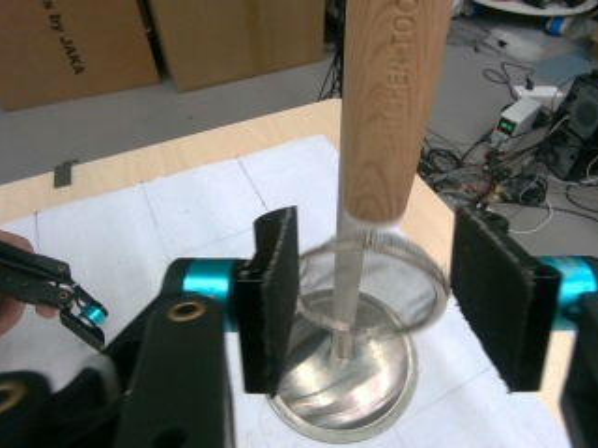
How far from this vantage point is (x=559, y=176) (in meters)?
1.406

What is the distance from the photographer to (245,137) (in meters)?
0.633

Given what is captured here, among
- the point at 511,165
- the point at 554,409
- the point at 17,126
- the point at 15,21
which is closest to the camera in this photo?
the point at 554,409

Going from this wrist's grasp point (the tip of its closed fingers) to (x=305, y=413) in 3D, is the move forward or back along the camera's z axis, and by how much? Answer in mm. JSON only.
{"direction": "forward", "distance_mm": 238}

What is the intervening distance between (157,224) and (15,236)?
0.575 ft

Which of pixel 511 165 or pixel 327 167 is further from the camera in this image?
pixel 511 165

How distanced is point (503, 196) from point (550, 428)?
117.2 centimetres

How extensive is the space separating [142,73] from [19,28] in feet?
1.451

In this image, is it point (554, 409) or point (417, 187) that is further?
point (417, 187)

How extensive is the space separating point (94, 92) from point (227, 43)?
0.620 meters

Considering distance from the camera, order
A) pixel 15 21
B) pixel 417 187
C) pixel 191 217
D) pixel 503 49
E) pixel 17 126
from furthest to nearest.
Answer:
1. pixel 503 49
2. pixel 17 126
3. pixel 15 21
4. pixel 417 187
5. pixel 191 217

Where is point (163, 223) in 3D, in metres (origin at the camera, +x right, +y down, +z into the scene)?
(-0.160, -0.001, 0.499)

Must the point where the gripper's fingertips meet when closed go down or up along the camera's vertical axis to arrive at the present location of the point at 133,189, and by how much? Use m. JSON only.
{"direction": "up", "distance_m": 0.051}

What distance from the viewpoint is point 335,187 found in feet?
1.744

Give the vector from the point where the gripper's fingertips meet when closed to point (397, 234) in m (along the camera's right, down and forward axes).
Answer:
(0.104, 0.006, 0.386)

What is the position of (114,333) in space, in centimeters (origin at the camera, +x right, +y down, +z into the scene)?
(-17.7, 10.6, 40.9)

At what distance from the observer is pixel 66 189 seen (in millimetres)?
566

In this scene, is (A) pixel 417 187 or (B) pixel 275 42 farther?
(B) pixel 275 42

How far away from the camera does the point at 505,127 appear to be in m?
1.446

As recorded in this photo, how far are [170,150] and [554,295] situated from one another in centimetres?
61.0

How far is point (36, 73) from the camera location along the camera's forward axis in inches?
67.50

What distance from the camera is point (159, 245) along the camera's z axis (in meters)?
0.477

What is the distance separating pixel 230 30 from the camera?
1777 millimetres

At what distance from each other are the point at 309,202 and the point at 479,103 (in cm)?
156.0

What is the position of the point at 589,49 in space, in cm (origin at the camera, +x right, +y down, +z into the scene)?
(156.4, -94.4, 204.5)

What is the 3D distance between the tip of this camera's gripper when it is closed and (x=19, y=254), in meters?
0.289

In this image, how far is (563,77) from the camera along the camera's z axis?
6.127ft
